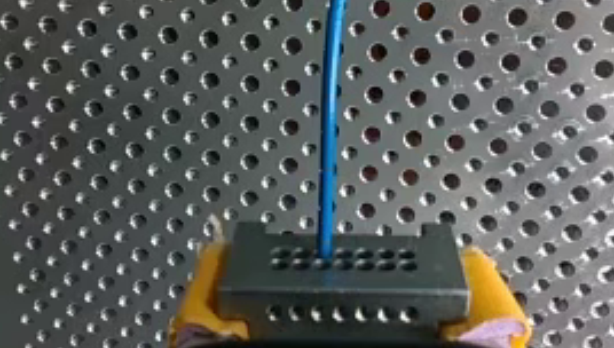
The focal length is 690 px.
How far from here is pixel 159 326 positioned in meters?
0.39

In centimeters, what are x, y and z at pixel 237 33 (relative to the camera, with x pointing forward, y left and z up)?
(32.4, 3.3, 6.6)

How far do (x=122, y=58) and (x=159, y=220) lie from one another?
87 millimetres

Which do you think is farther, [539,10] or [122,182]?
[122,182]

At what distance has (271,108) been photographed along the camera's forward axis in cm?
33.6

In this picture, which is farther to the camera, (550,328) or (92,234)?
(92,234)

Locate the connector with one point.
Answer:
(344, 278)

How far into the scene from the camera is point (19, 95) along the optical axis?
35.6cm

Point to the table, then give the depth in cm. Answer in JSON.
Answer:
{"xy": [589, 104], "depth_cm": 30.8}

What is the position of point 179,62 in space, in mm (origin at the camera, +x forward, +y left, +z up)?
(335, 61, 54)

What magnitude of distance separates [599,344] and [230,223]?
0.656 ft

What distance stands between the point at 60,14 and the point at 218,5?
0.08 metres

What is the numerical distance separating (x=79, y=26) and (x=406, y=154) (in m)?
0.17

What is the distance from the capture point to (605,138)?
31.2 centimetres

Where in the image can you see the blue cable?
(333, 69)

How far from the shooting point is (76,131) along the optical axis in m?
0.36

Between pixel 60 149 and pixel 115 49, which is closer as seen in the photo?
pixel 115 49

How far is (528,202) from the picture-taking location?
1.079ft

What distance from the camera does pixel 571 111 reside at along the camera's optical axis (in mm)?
310

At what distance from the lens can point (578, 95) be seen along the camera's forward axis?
30.7cm
